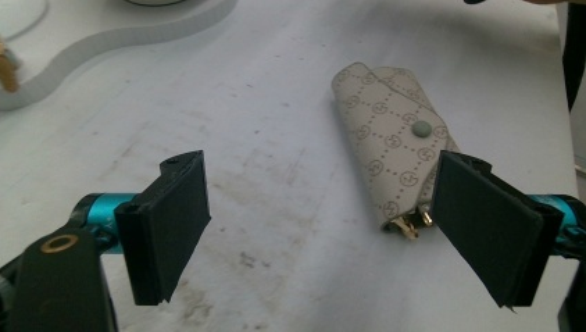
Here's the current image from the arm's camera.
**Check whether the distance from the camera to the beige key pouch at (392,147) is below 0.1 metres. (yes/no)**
no

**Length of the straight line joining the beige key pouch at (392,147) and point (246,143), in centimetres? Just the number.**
8.8

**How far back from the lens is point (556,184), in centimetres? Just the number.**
18.8

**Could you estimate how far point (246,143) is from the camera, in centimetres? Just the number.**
19.1

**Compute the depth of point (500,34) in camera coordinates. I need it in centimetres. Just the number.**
28.1

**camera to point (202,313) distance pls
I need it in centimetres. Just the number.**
13.6

